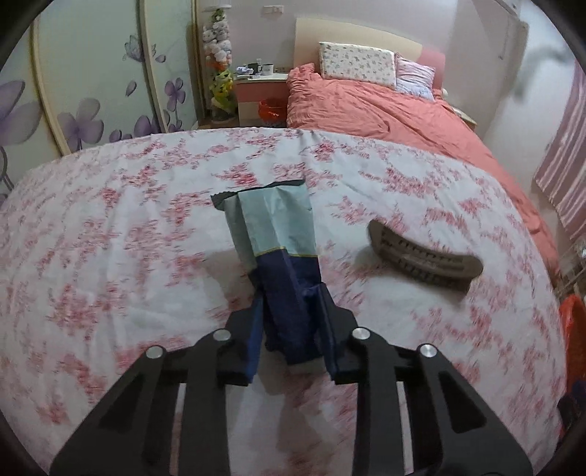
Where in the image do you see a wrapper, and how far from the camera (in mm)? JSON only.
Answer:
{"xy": [275, 234], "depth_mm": 119}

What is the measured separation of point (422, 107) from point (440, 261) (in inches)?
69.44

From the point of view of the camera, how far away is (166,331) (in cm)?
11.8

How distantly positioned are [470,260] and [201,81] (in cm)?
231.3

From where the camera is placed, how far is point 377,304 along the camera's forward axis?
0.454ft

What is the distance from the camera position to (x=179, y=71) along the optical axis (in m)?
1.242

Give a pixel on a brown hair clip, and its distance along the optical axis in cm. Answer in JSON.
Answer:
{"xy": [425, 256], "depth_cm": 14.9}

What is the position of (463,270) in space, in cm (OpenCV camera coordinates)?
(12.9, 2.3, 13.3)

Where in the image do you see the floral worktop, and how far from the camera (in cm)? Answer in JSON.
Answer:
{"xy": [110, 238], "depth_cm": 15.7}

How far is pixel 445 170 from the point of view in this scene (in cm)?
25.3

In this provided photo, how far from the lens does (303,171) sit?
218 millimetres

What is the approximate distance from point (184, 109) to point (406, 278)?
6.554ft

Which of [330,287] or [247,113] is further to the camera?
[247,113]

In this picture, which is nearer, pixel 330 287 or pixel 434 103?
pixel 330 287

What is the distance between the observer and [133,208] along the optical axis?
18.0 centimetres

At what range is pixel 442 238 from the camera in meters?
0.177

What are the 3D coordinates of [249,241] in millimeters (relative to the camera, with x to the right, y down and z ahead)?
(-23, 1, 121)

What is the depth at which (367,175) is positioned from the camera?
0.727ft

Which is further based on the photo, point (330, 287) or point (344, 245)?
point (344, 245)

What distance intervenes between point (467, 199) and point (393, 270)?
6.99 inches
